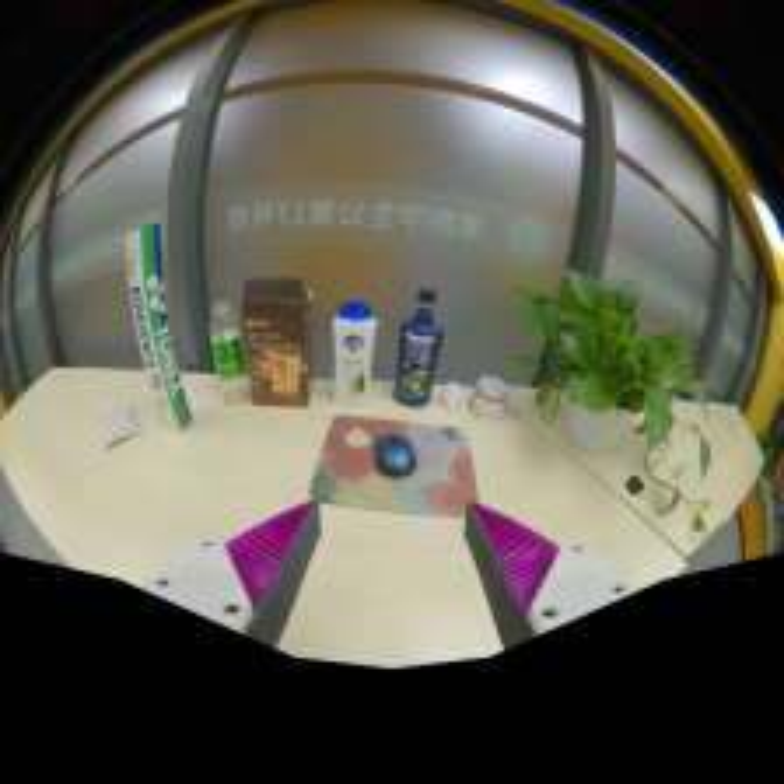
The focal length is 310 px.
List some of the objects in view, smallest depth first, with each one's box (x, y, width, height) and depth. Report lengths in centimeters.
1. shuttlecock tube: [126, 224, 66, 206], 35.4 cm
2. green potted plant: [511, 270, 199, 266], 46.2 cm
3. colorful mouse pad: [312, 416, 168, 102], 46.2 cm
4. blue computer mouse: [374, 434, 42, 42], 46.4 cm
5. brown box: [242, 276, 70, 130], 48.2 cm
6. green plastic bottle: [210, 301, 38, 105], 49.5 cm
7. white bottle with blue cap: [332, 301, 46, 105], 52.5 cm
8. dark blue pump bottle: [396, 287, 48, 119], 55.1 cm
9. small white packet: [438, 382, 28, 31], 63.5 cm

